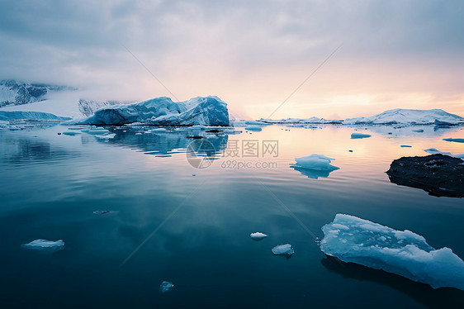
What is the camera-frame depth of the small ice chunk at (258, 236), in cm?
350.6
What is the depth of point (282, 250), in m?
3.123
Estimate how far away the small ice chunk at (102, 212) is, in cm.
430.9
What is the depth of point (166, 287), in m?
2.423
